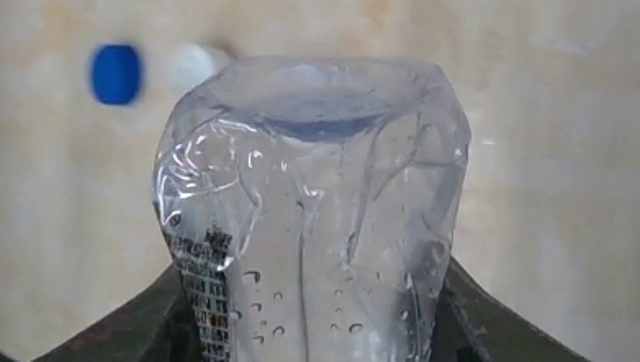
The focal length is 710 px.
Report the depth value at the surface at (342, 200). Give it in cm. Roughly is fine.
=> It's about 10 centimetres away.
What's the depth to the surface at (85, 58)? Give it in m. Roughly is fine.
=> It's 0.38 metres away.
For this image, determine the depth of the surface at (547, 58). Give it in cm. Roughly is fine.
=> 21 centimetres.
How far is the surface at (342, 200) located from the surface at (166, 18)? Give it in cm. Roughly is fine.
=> The distance is about 26 centimetres.
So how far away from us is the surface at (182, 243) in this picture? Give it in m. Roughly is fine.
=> 0.10 metres.
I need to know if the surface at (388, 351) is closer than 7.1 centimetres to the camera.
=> No.
